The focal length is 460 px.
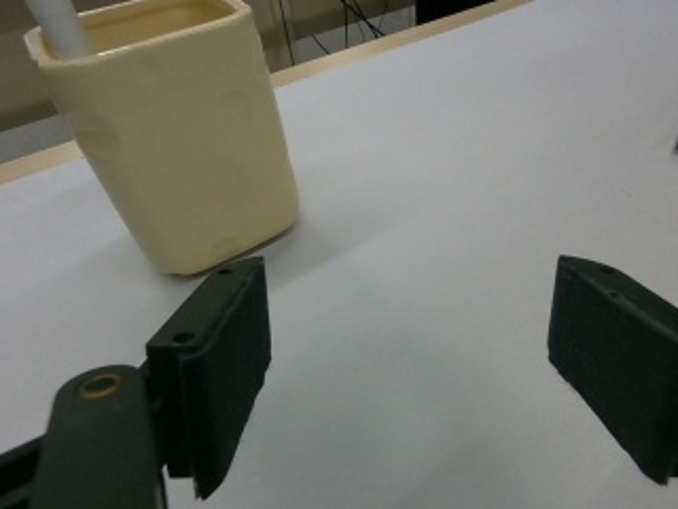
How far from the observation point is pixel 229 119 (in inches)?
7.73

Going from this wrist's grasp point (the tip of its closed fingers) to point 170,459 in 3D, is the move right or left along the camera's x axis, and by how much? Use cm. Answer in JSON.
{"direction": "left", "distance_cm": 4.4}

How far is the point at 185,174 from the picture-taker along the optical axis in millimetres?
200

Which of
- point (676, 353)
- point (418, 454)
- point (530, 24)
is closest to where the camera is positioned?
point (676, 353)

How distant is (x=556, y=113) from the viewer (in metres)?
0.317

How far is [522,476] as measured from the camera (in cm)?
14.4

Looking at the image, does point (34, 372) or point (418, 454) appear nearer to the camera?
point (418, 454)

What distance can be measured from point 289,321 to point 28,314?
0.136 meters

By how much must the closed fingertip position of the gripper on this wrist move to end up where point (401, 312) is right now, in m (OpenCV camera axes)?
(0.010, 0.018, 0.090)

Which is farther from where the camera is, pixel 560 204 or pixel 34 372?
pixel 560 204

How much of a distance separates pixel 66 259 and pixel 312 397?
0.179 meters

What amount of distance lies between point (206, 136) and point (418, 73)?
26.6cm

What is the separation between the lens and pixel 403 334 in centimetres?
19.4

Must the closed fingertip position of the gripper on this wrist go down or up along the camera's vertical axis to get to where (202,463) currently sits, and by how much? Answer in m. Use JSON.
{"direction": "down", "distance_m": 0.025}

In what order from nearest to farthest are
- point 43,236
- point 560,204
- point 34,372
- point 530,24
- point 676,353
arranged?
point 676,353
point 34,372
point 560,204
point 43,236
point 530,24

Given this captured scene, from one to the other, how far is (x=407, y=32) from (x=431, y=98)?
24.4 centimetres

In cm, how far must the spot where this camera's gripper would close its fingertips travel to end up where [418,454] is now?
7.5

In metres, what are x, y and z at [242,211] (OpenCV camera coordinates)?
(-0.045, -0.021, 0.223)

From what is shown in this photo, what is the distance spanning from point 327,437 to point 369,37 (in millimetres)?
1842

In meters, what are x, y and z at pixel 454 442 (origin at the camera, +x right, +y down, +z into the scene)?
(0.040, 0.065, 0.156)

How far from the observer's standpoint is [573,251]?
0.703 feet

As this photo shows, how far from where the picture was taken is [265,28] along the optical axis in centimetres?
157.9

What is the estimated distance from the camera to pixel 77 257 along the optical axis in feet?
0.889

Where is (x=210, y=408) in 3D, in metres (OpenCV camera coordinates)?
(-0.019, 0.023, 0.071)

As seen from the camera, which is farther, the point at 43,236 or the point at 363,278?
the point at 43,236

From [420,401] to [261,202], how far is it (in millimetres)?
120

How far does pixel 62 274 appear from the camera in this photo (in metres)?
0.260
